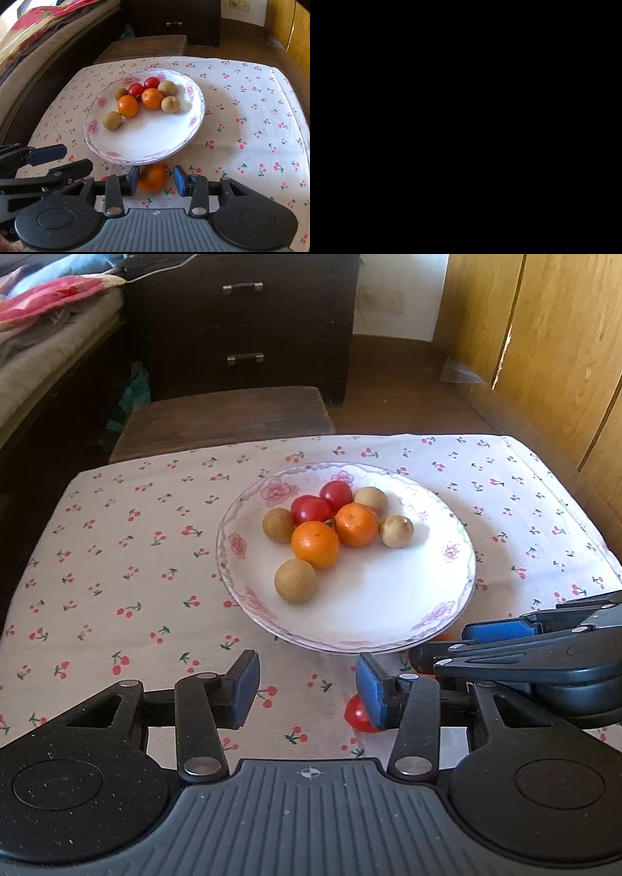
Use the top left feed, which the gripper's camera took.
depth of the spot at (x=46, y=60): 0.308 m
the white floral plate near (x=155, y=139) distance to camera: 0.202 m
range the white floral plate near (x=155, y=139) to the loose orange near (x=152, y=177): 0.074 m
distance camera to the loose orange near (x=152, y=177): 0.137 m
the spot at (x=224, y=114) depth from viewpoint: 0.210 m
